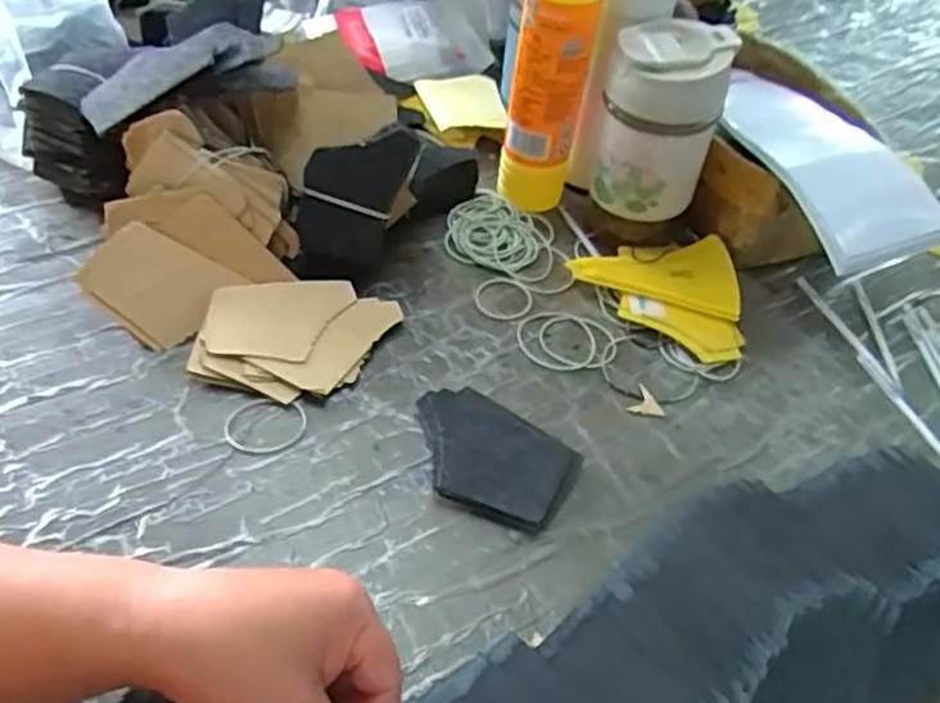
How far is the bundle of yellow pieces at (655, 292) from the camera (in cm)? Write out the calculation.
Edges: (568, 269), (736, 270)
Real span ≈ 12.3 cm
Span in pixels = sqrt((736 - 568)^2 + (270 - 269)^2) = 168 px
Focal length ≈ 760 px
Distance from the camera = focal length * real span / span in pixels = 760 * 12.3 / 168 = 55.6 cm
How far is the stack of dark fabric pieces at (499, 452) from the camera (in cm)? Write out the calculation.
Edges: (416, 403), (569, 490)
Real span ≈ 10.4 cm
Span in pixels = sqrt((569 - 416)^2 + (490 - 403)^2) = 176 px
Distance from the camera = focal length * real span / span in pixels = 760 * 10.4 / 176 = 44.9 cm
